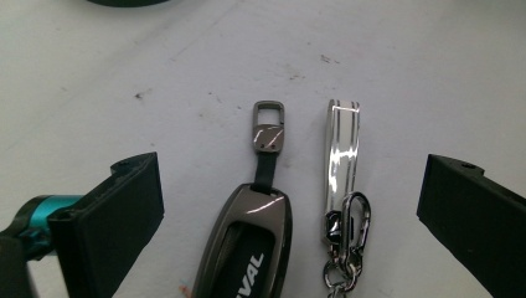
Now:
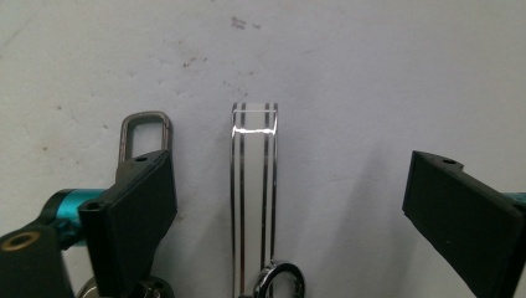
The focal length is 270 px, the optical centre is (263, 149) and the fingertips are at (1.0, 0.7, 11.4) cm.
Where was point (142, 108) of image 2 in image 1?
[265, 99]
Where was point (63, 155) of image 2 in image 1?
[212, 121]
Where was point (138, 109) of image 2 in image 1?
[263, 99]
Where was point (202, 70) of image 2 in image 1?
[302, 83]
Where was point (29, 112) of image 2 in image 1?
[191, 93]
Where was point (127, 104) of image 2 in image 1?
[253, 97]
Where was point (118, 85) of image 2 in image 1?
[247, 85]
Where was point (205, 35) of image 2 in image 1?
[303, 63]
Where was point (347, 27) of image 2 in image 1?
[397, 69]
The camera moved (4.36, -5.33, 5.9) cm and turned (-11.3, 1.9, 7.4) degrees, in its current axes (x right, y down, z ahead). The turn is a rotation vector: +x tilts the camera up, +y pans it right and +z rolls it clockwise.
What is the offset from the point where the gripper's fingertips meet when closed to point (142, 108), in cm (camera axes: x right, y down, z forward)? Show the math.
In image 1: (265, 99)
Lens distortion: small
Without the rotation = (265, 99) rotated by (11.3, -1.9, -7.4) degrees = (245, 42)
Shift in x = 245 - 142 = 103 px
Pixels from centre = 245 - 263 = -18 px
Depth = (focal length * move right - pixels from centre * move ahead) / shift = (270 * 4.36 - (-18) * 5.9) / 103 = (1177.2 - (-106.2)) / 103 = 1283.4 / 103 = 12.5 cm
Right of the camera = (x - centre x) * depth / focal length = (142 - 263) * 12.5 / 270 = -5.6 cm
Down from the camera = (y - centre y) * depth / focal length = (108 - 149) * 12.5 / 270 = -1.9 cm
Offset = (right, down, depth) - fingertips = (-5.6, -1.9, 12.5) - (1.0, 0.7, 11.4) = (-6.6, -2.6, 1.1) cm
Would closing now pinch that exact spot? no
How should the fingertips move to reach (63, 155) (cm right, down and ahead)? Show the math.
In image 1: (212, 121)
Lens distortion: small
Without the rotation = (212, 121) rotated by (11.3, -1.9, -7.4) degrees = (194, 73)
Shift in x = 194 - 63 = 131 px
Pixels from centre = 194 - 263 = -69 px
Depth = (focal length * move right - pixels from centre * move ahead) / shift = (270 * 4.36 - (-69) * 5.9) / 131 = (1177.2 - (-407.1)) / 131 = 1584.3 / 131 = 12.1 cm
Right of the camera = (x - centre x) * depth / focal length = (63 - 263) * 12.1 / 270 = -9.0 cm
Down from the camera = (y - centre y) * depth / focal length = (155 - 149) * 12.1 / 270 = 0.3 cm
Offset = (right, down, depth) - fingertips = (-9.0, 0.3, 12.1) - (1.0, 0.7, 11.4) = (-10.0, -0.4, 0.7) cm
Would closing now pinch that exact spot? no
